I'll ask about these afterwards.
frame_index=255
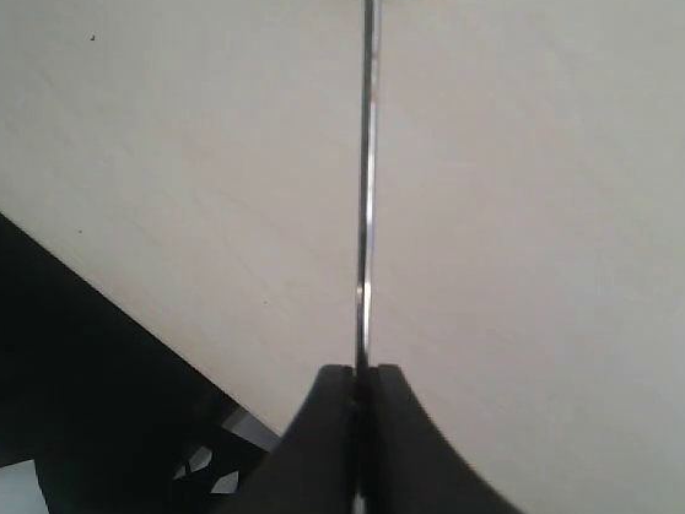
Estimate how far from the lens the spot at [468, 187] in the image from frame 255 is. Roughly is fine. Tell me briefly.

Close to 25 cm.

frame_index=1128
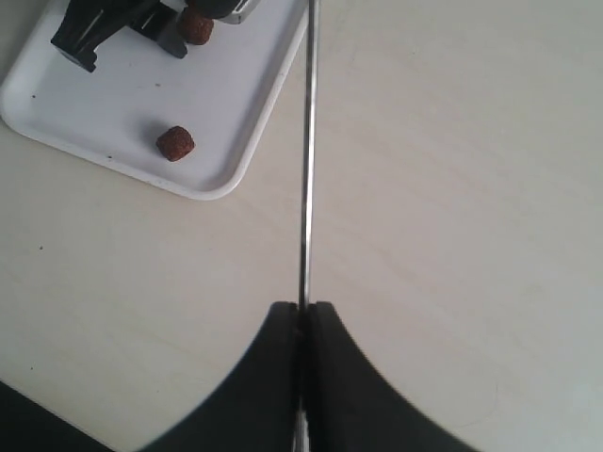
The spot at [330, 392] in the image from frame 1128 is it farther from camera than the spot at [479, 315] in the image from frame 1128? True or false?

false

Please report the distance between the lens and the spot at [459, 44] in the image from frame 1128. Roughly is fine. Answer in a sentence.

It's 37 cm away.

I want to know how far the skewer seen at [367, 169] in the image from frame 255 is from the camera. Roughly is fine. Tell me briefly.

Close to 25 cm.

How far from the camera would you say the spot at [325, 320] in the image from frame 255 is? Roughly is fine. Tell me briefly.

Approximately 26 cm.

